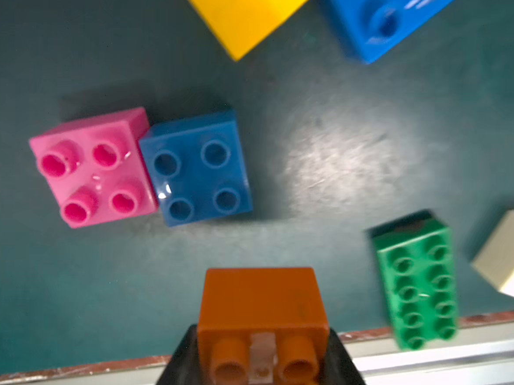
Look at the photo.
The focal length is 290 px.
**Question:** Grasp planning: width of the green brick at 414,251 (centimetres)? Digits only.
**Answer:** 3

**Question:** Report the depth value at the pink brick at 90,163. Answer in centimetres. Digits only.
**Answer:** 10

**Question:** how far is it the pink brick at 90,163 to the green brick at 414,251
Answer in centimetres. Digits only.
**Answer:** 13

